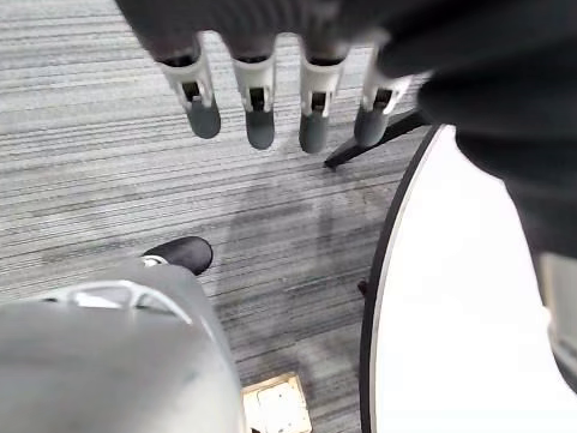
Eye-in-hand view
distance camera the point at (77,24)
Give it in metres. Looks like 0.547 metres.
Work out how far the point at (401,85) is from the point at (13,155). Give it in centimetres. That's roughly 57.5 centimetres.
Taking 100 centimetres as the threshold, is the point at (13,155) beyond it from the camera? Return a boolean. false
